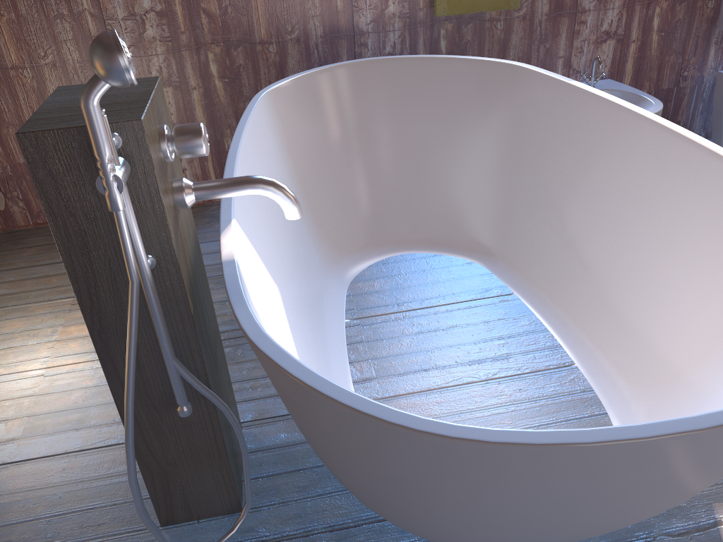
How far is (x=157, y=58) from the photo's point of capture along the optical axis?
2600 millimetres

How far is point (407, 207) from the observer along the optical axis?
2493 mm

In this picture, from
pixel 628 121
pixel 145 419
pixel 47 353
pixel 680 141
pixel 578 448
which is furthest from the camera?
pixel 47 353

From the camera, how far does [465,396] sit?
1756 millimetres

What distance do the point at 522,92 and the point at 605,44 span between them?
96cm

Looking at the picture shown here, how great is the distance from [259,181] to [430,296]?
1119mm

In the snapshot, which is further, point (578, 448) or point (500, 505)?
point (500, 505)

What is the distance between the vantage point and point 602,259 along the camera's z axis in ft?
6.11

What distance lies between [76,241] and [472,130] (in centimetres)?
167

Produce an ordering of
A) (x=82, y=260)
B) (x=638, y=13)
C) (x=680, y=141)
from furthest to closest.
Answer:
(x=638, y=13), (x=680, y=141), (x=82, y=260)

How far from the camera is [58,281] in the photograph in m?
2.42

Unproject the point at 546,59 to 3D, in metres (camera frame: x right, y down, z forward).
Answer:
(0.85, -0.97, 2.87)

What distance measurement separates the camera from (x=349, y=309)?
215 centimetres

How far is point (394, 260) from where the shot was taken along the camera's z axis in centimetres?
240

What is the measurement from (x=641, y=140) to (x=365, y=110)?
1.08 meters

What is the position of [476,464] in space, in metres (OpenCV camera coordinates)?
(0.15, 0.25, 0.82)

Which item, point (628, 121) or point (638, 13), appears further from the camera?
point (638, 13)

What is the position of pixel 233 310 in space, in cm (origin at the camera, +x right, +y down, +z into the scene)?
(-21, 7, 104)

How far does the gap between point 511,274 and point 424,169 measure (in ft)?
1.84

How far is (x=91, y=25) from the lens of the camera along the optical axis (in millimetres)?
2496

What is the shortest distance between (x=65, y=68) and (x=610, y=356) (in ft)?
7.65

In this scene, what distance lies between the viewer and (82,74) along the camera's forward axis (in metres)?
2.58

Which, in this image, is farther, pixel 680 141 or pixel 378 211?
pixel 378 211
